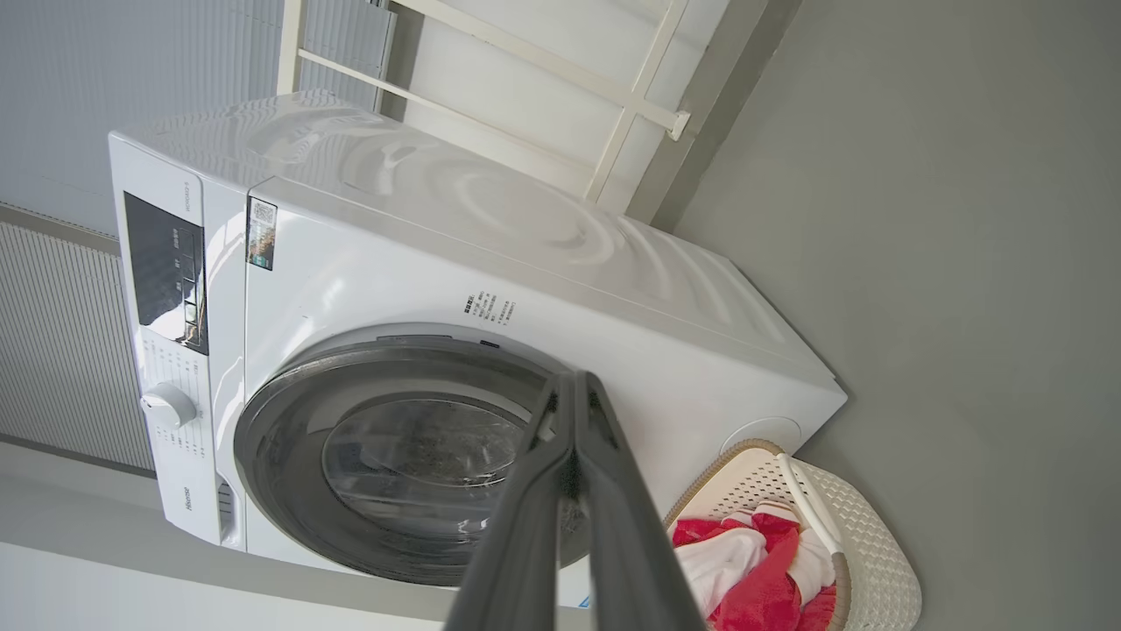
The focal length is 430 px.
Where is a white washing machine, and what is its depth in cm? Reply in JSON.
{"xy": [375, 281], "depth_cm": 42.9}
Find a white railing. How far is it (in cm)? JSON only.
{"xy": [624, 95], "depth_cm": 124.2}
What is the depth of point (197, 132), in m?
0.44
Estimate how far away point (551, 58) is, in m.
1.20
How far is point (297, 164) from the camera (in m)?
0.47
